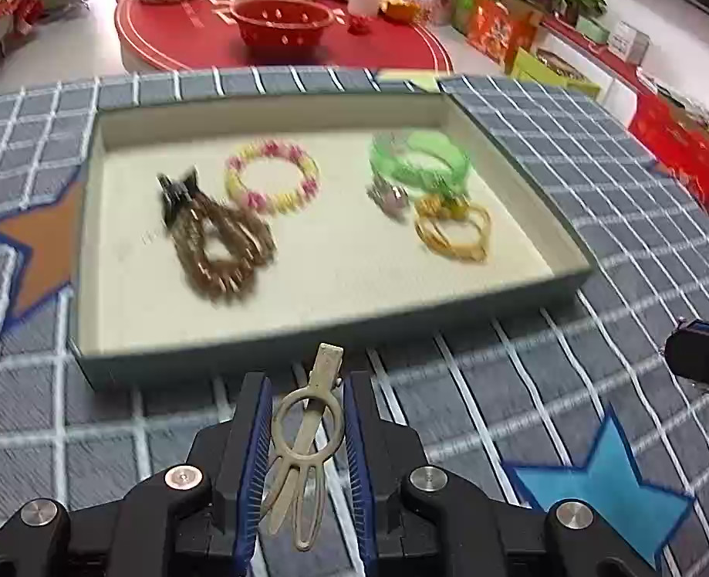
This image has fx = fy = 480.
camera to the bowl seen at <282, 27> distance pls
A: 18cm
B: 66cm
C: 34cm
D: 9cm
B
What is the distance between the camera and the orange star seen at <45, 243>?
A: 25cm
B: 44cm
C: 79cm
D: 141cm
A
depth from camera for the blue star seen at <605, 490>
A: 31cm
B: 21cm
B
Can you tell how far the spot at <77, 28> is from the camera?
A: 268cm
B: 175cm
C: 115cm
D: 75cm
B
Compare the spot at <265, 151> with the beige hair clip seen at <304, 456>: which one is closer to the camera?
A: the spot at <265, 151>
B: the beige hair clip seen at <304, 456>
B
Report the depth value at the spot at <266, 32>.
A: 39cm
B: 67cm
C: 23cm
B
